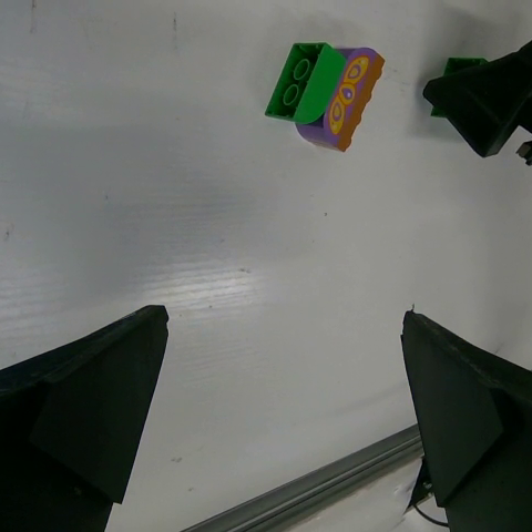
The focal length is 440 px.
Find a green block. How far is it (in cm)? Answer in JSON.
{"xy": [313, 71], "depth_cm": 24.9}
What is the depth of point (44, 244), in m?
0.23
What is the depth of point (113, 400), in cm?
10.8
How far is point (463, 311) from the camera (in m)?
0.52
